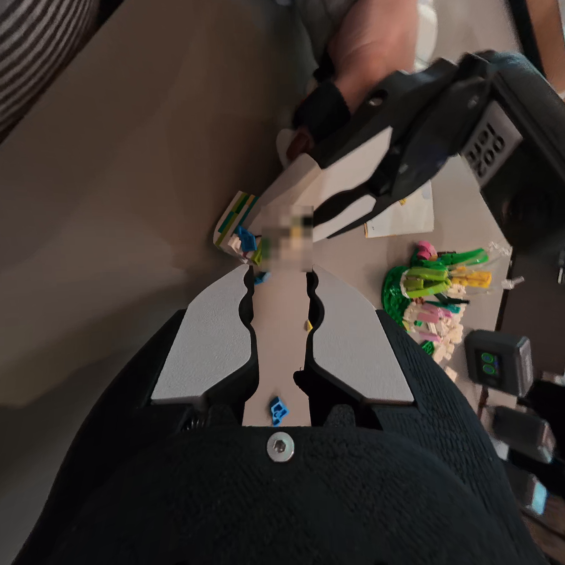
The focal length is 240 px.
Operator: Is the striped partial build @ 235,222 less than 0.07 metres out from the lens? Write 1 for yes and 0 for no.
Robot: 0
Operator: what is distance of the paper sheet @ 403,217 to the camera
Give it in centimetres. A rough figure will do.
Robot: 26 centimetres.
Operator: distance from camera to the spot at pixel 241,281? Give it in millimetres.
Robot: 111 millimetres.
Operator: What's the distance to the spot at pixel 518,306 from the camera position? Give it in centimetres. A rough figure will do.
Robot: 48 centimetres.
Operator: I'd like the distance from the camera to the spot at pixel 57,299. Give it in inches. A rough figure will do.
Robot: 5 inches.
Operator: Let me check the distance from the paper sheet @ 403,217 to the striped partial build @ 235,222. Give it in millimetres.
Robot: 206 millimetres.
